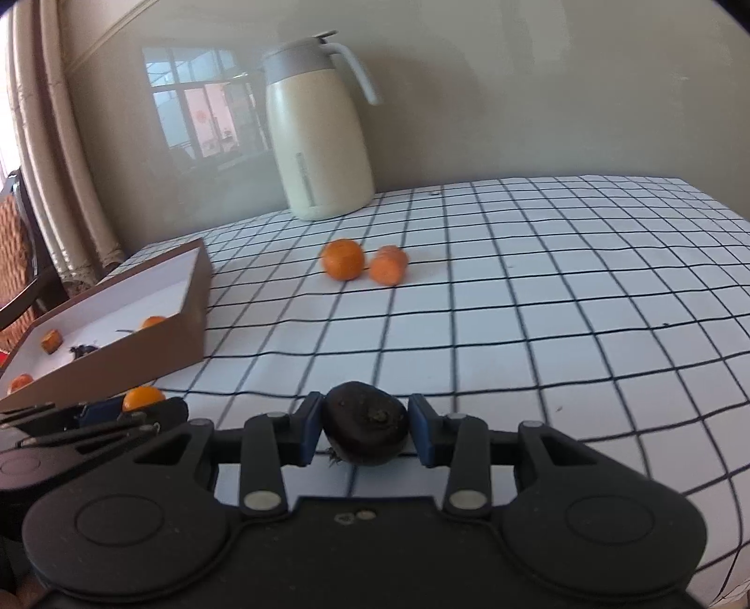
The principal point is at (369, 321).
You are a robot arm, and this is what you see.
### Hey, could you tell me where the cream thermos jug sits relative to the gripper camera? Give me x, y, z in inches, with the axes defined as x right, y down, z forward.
-2.7, -10.0, 15.9

